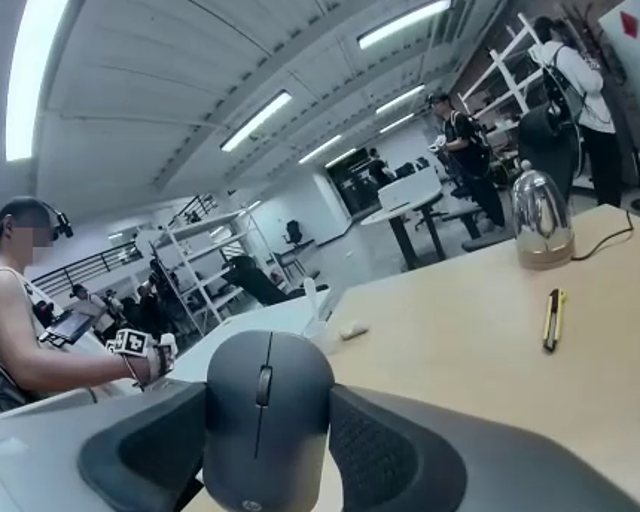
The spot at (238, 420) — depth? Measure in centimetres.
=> 8 centimeters
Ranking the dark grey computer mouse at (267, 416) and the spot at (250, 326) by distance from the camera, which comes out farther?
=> The spot at (250, 326)
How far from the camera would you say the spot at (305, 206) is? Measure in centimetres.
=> 537 centimeters
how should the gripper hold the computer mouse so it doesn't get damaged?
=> gently by its sides, without squeezing hard
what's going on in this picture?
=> a gripper is holding a dark computer mouse near a light wooden table in a big workshop-like room, with several people and white shelving around.
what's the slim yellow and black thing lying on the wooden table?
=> a utility knife
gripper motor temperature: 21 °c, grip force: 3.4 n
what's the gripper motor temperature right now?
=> the gripper motor is at 21 °c.
